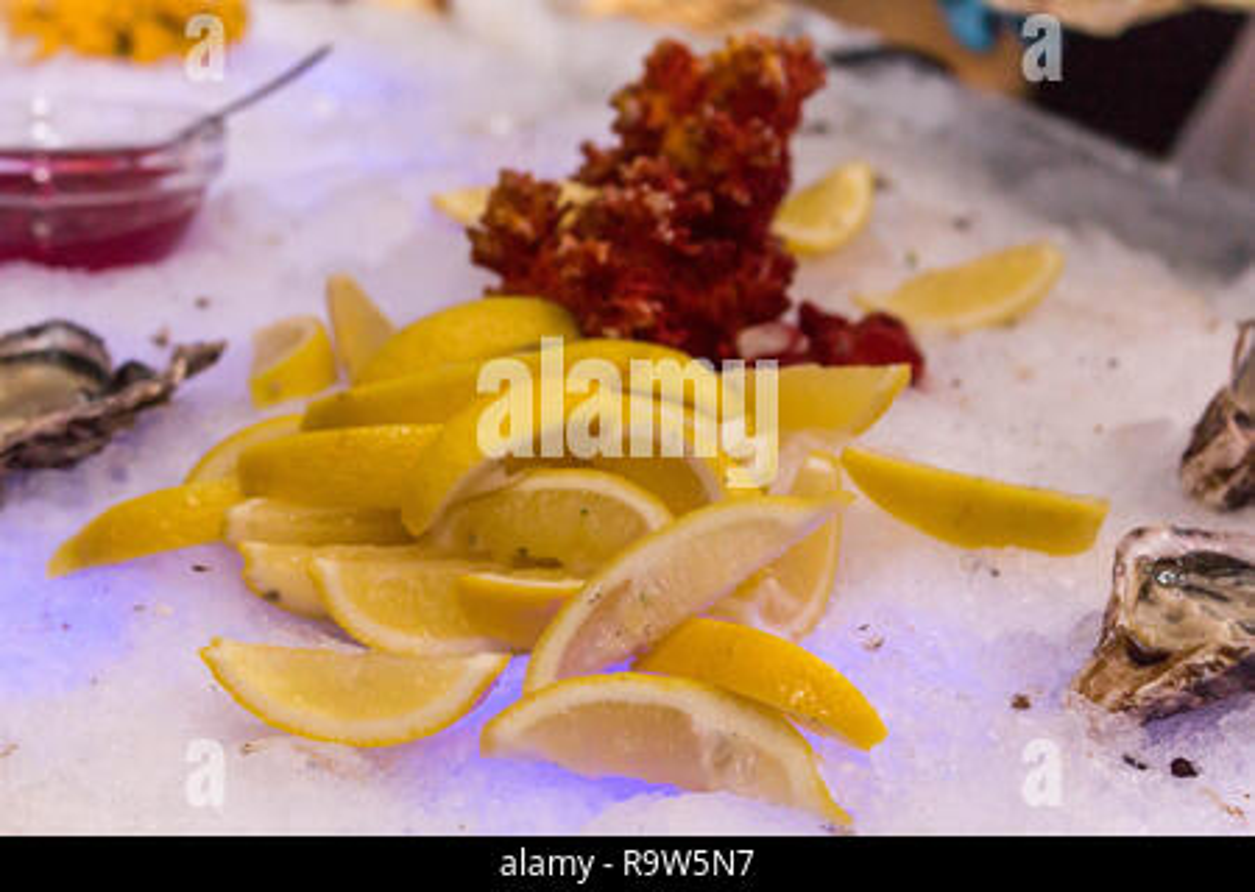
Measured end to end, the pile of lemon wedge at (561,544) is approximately 25.3 cm.
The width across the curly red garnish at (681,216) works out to 9.8 cm.
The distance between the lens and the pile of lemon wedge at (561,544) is 46.7 cm.
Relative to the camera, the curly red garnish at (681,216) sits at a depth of 56.3 cm.
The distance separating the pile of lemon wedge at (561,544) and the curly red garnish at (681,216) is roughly 14.0 cm.
